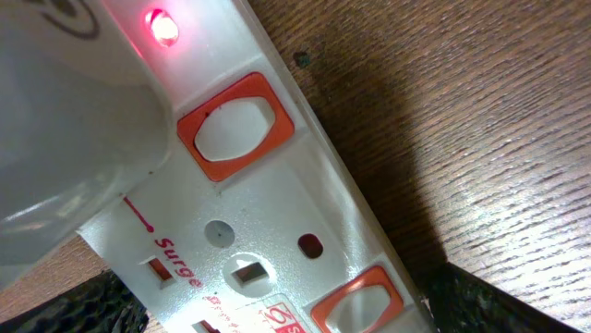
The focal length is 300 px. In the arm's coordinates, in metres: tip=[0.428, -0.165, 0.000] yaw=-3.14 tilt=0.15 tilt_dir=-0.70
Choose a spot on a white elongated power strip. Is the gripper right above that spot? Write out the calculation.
White elongated power strip: at (243, 241)
Going straight down, the gripper lands at: (292, 275)
Gap right in the image: about -0.010 m
Gap up in the image: about 0.024 m
Image right, in the arm's axes = (cos(yaw), sin(yaw)) = (cos(-3.14), sin(-3.14)) = (-1.000, -0.002)
Image up, in the arm's axes = (-sin(yaw), cos(yaw)) = (0.002, -1.000)
Move = gap right * image right + gap up * image up = -0.010 * (-1.000, -0.002) + 0.024 * (0.002, -1.000) = (0.010, -0.024) m
Goal = tip + move = (0.428, -0.165) + (0.010, -0.024) = (0.438, -0.189) m
Length of the move = sqrt(0.010^2 + (-0.024)^2) = 0.026 m
Lined up (within 0.02 m)? 0.026 >= 0.02, so no
